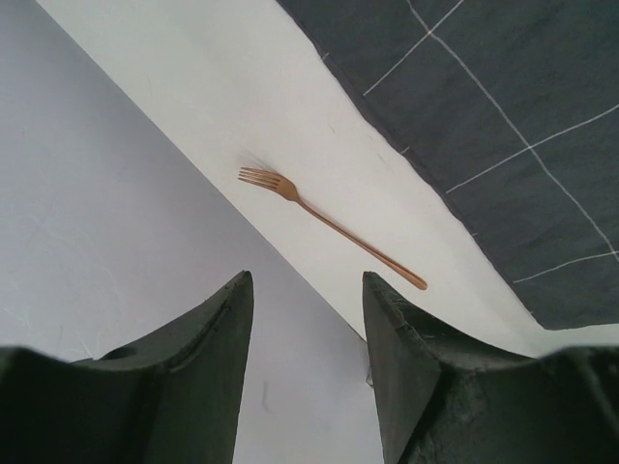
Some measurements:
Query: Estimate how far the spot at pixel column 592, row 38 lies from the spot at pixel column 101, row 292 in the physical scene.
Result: 17.7 inches.
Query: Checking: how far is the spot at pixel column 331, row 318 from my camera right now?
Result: 21.8 inches.
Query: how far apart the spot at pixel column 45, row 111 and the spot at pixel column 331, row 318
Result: 17.3 inches.
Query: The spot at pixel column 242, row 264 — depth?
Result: 19.6 inches.
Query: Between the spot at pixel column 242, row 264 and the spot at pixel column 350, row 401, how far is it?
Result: 9.7 inches.
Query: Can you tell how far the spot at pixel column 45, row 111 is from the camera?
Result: 16.4 inches.
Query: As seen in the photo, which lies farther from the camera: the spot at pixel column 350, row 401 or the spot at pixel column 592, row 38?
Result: The spot at pixel column 350, row 401.
